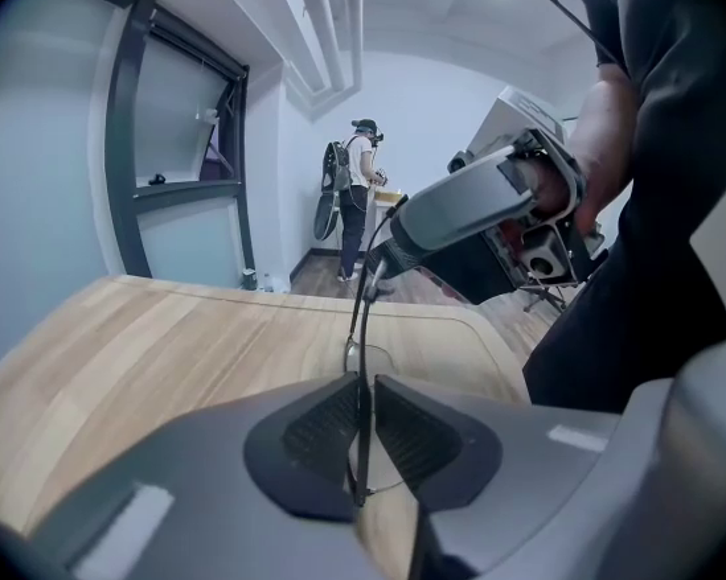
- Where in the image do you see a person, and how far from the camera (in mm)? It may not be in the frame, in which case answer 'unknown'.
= (360, 194), 1824 mm
